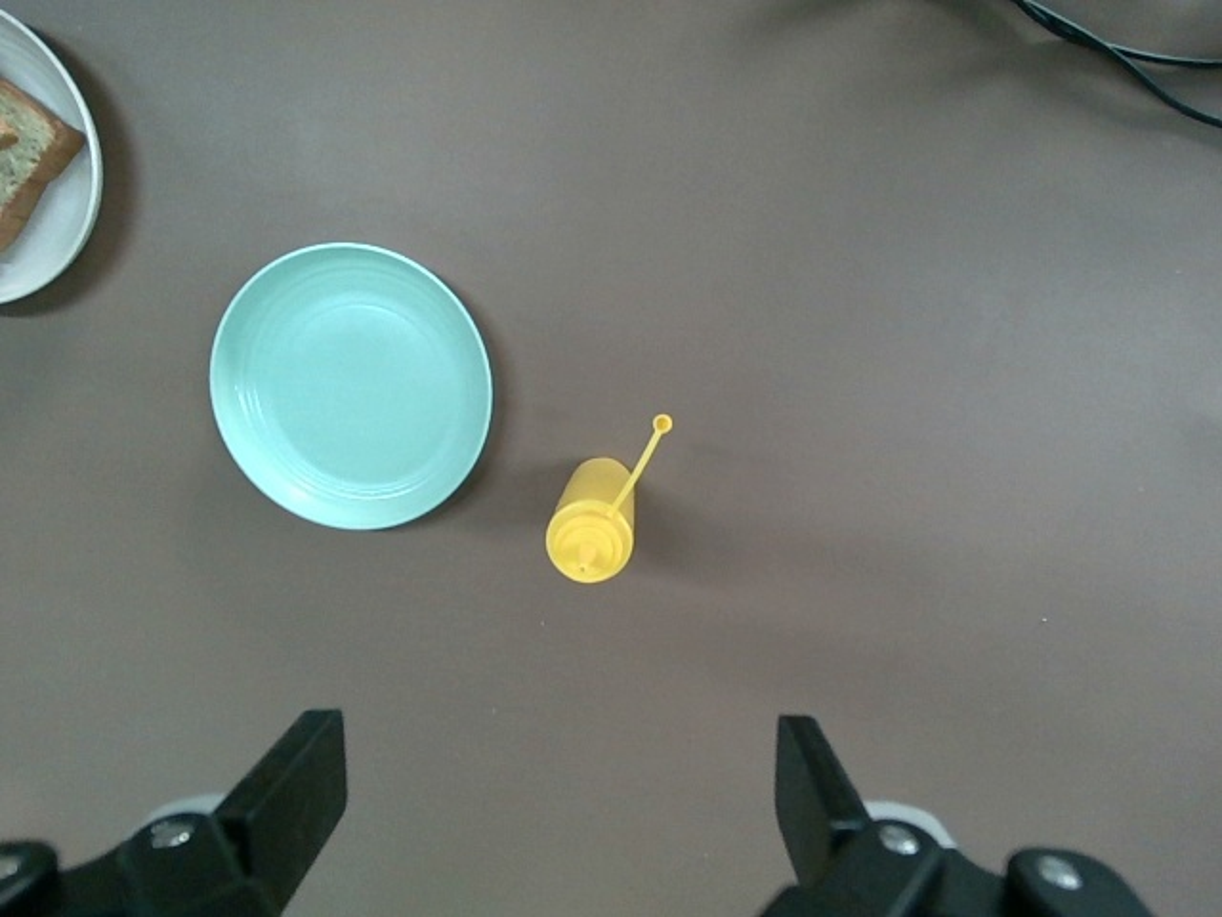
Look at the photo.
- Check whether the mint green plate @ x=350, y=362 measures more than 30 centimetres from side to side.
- No.
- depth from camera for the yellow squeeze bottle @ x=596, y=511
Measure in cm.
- Depth: 40.8 centimetres.
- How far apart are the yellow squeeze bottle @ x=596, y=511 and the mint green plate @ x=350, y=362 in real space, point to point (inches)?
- About 9.4 inches.
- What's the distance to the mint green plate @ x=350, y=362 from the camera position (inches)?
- Maybe 20.8 inches.
